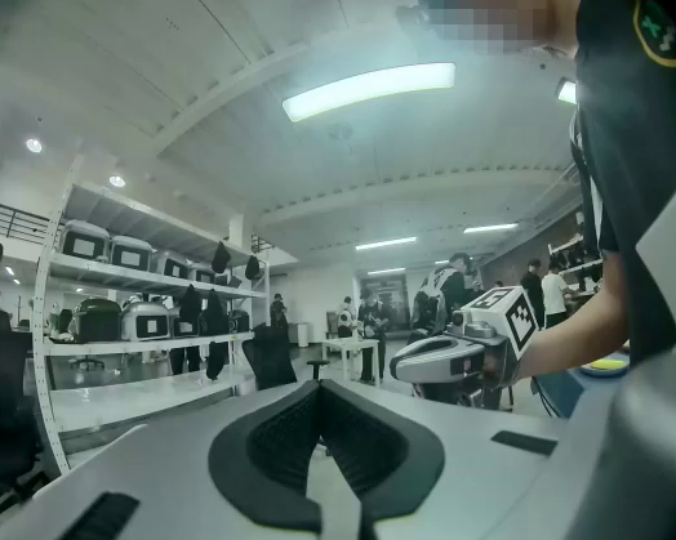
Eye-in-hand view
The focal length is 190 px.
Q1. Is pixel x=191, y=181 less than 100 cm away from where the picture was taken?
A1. no

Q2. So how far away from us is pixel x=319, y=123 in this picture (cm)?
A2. approx. 169.0 cm

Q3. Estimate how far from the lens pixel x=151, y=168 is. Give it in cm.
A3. approx. 138.8 cm

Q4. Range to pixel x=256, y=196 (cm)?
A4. approx. 267.7 cm

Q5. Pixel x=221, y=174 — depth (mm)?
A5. approx. 2100 mm

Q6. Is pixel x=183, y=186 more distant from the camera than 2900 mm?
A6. no

